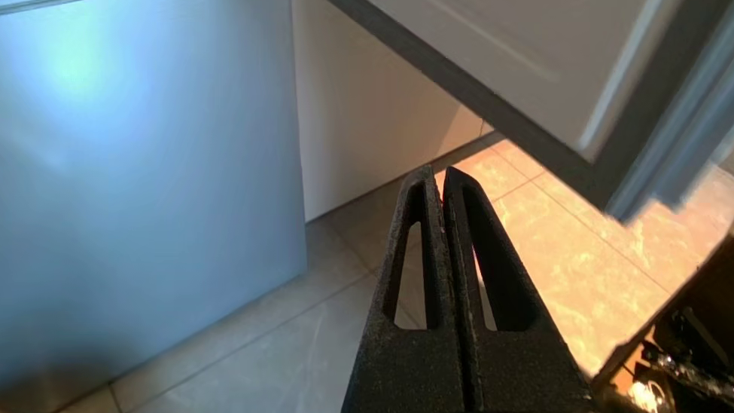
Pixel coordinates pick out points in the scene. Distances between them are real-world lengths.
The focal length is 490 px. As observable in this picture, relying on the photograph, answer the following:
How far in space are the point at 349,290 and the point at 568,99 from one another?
3.049 ft

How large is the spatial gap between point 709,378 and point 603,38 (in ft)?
3.07

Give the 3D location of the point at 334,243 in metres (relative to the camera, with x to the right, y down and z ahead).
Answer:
(-0.084, 0.094, 1.254)

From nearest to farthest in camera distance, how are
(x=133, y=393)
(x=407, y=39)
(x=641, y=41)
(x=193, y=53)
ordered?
(x=641, y=41), (x=407, y=39), (x=193, y=53), (x=133, y=393)

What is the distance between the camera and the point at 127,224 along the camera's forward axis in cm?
76.6

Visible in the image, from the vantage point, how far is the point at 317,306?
1134 mm

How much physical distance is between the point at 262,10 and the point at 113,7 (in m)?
0.18

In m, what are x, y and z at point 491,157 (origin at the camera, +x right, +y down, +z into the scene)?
(0.381, -0.151, 1.484)

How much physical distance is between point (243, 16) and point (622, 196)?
552mm

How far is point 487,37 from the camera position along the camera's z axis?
31.3 centimetres

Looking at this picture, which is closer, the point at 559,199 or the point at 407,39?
the point at 407,39

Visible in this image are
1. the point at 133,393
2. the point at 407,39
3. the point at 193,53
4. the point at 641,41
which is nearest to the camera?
the point at 641,41

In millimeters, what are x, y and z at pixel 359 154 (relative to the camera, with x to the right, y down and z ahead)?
(-19, -119, 1123)

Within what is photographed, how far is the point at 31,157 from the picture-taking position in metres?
0.62

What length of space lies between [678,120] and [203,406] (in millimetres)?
993

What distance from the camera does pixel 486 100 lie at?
34.3 centimetres

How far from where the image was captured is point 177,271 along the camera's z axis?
899 mm

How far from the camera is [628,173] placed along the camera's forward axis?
275mm

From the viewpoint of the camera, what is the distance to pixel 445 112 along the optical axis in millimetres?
1214

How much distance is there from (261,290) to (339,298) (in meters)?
0.18

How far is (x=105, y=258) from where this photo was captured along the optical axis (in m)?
0.79

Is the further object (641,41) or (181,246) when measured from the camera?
(181,246)

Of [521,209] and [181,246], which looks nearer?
[181,246]
